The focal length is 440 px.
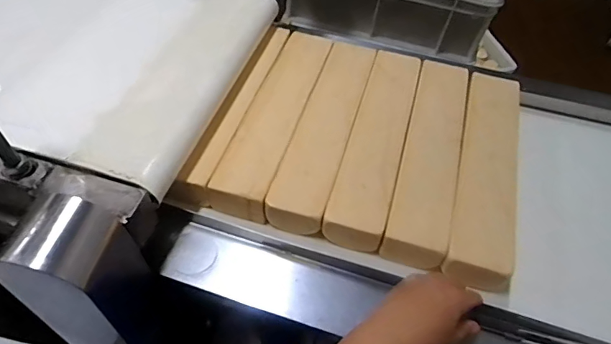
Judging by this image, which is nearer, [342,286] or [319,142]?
[342,286]

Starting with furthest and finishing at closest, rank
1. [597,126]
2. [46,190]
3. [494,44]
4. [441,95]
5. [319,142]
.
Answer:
1. [494,44]
2. [597,126]
3. [441,95]
4. [319,142]
5. [46,190]

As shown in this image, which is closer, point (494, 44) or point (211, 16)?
point (211, 16)

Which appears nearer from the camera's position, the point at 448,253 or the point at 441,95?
the point at 448,253

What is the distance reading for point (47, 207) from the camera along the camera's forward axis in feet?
1.39

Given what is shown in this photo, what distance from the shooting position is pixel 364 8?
95.8cm

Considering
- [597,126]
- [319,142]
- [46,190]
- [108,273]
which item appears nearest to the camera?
[108,273]

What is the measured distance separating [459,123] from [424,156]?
87 millimetres

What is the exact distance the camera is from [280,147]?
2.014 ft

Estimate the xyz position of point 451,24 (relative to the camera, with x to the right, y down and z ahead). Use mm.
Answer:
(308, -310, 937)

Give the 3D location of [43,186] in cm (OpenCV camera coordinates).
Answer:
(-28.9, 1.5, 49.1)

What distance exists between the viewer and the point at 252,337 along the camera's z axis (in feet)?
2.49

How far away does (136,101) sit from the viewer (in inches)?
23.61

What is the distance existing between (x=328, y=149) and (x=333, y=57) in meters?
0.22

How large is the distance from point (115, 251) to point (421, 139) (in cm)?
42.2

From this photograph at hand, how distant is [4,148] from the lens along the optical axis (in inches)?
18.44

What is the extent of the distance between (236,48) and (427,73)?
1.008 ft

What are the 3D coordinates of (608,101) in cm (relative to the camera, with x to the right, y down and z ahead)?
(53.7, -12.4, 78.9)

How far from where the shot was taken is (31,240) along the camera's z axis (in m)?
0.40

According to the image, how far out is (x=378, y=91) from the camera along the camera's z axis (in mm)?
695

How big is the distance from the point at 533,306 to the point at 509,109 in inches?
19.63

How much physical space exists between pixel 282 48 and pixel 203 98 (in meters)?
0.20

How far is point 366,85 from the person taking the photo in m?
0.71
